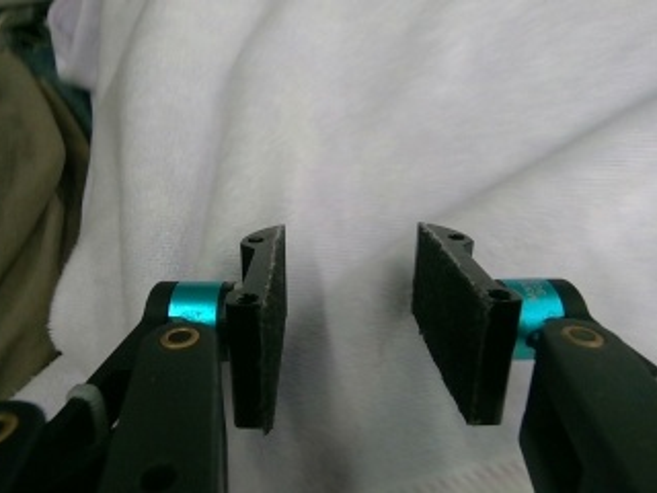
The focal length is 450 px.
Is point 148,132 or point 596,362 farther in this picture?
point 148,132

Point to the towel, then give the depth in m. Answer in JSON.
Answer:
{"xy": [444, 124], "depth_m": 0.157}

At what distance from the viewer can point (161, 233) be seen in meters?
0.162

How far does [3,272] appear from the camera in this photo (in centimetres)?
19.9

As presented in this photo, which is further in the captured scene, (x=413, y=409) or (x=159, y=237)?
(x=159, y=237)

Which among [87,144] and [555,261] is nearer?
[555,261]

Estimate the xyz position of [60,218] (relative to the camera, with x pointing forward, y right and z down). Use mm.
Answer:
(228, -142, -15)

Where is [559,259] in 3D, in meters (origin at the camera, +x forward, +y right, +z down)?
(0.134, 0.067, 0.004)

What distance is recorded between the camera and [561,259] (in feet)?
0.439

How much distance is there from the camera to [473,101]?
158 millimetres

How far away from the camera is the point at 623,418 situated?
0.180 ft

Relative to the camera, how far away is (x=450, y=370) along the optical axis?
88 mm

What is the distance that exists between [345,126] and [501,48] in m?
0.064

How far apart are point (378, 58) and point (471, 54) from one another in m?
0.033

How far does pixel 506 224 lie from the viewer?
13.9cm

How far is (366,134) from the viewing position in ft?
0.526

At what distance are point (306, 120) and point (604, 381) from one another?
12.8cm

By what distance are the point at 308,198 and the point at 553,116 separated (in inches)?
3.40
